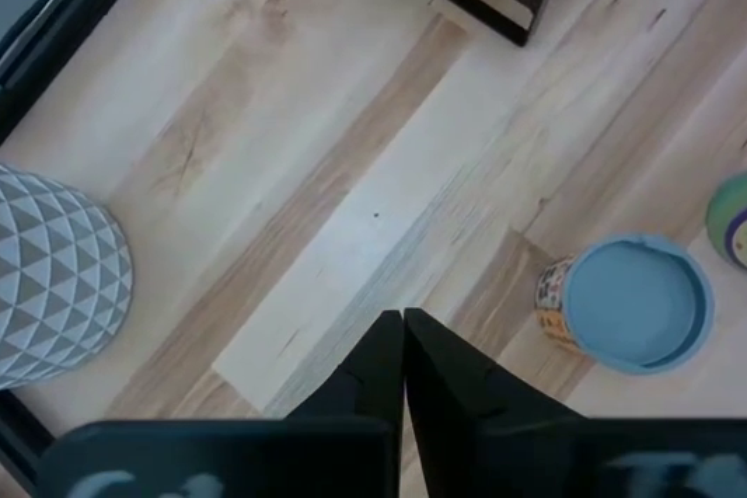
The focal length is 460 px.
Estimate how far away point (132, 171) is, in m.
0.313
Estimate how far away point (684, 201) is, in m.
0.262
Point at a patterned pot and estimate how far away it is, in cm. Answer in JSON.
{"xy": [20, 313], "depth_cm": 21.6}
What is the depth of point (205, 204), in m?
0.303
